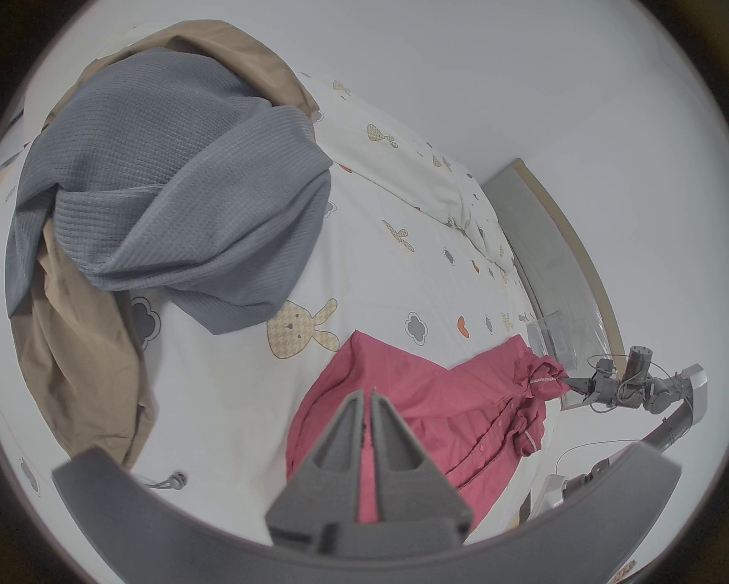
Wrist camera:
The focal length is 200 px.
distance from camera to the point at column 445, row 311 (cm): 34.3
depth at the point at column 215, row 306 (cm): 13.2
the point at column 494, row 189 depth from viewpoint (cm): 107.9
